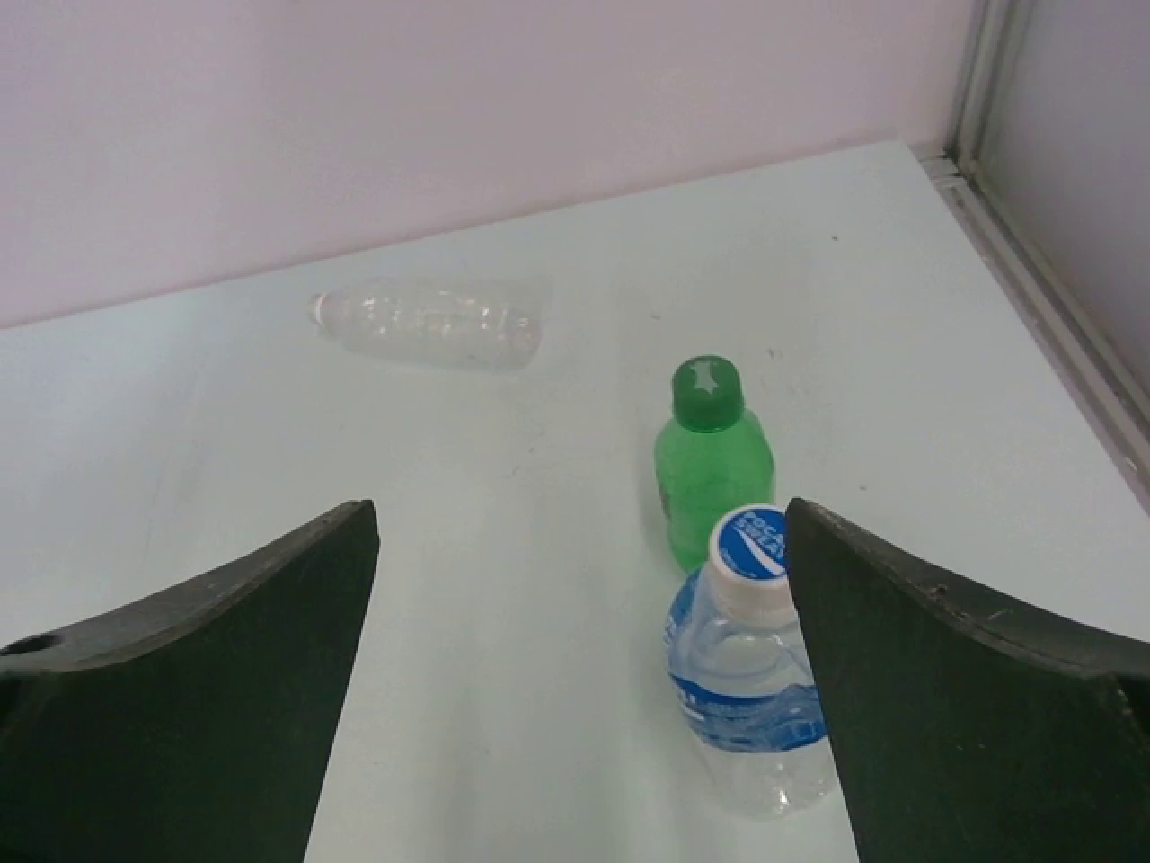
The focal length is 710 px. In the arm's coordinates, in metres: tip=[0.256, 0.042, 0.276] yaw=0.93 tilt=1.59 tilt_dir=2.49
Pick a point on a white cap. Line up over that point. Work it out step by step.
White cap: pixel (748, 583)
Where the gripper would land: (701, 800)
Gap right in the image ≈ 0.035 m
Gap up in the image ≈ 0.030 m
Image right, in the arm's axes = (cos(yaw), sin(yaw)) = (cos(0.93), sin(0.93)) = (0.598, 0.802)
Image up, in the arm's axes = (-sin(yaw), cos(yaw)) = (-0.802, 0.598)
Move = gap right * image right + gap up * image up = 0.035 * (0.598, 0.802) + 0.030 * (-0.802, 0.598) = (-0.003, 0.046) m
Goal = tip + move = (0.256, 0.042) + (-0.003, 0.046) = (0.253, 0.088) m
Length of the move = sqrt((-0.003)^2 + 0.046^2) = 0.046 m
Lined up already (within 0.02 m)? 0.046 >= 0.02, so no
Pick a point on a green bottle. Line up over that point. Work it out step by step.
Green bottle: pixel (712, 453)
Where the gripper would land: (701, 800)
Gap right in the image ≈ 0.030 m
Gap up in the image ≈ 0.116 m
Image right, in the arm's axes = (cos(yaw), sin(yaw)) = (cos(0.93), sin(0.93)) = (0.598, 0.802)
Image up, in the arm's axes = (-sin(yaw), cos(yaw)) = (-0.802, 0.598)
Move = gap right * image right + gap up * image up = 0.030 * (0.598, 0.802) + 0.116 * (-0.802, 0.598) = (-0.075, 0.093) m
Goal = tip + move = (0.256, 0.042) + (-0.075, 0.093) = (0.181, 0.135) m
Length of the move = sqrt((-0.075)^2 + 0.093^2) = 0.119 m
Lined up already (within 0.02 m)? 0.119 >= 0.02, so no
